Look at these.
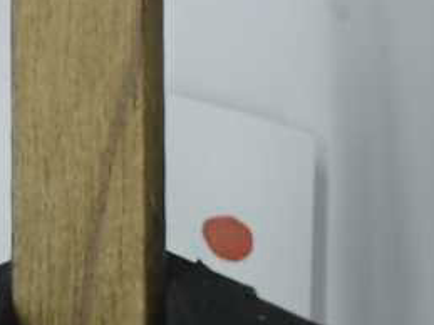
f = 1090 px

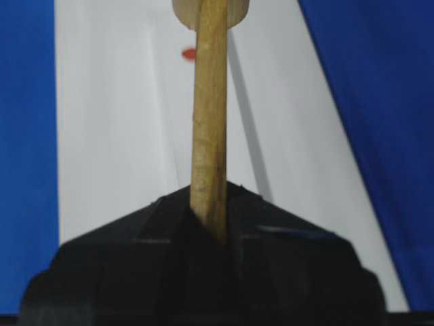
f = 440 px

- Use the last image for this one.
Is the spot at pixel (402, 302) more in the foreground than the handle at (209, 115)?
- Nope.
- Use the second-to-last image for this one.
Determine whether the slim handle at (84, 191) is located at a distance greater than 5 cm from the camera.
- Yep.
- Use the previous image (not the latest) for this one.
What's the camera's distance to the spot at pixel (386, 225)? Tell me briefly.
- 38.7 cm from the camera.
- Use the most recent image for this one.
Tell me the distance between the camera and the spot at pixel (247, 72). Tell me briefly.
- Roughly 39.2 cm from the viewpoint.
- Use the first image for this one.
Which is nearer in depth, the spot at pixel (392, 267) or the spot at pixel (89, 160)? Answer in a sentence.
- The spot at pixel (89, 160) is nearer the lens.
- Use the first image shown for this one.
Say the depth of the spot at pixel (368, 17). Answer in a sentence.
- It's about 42.4 cm away.
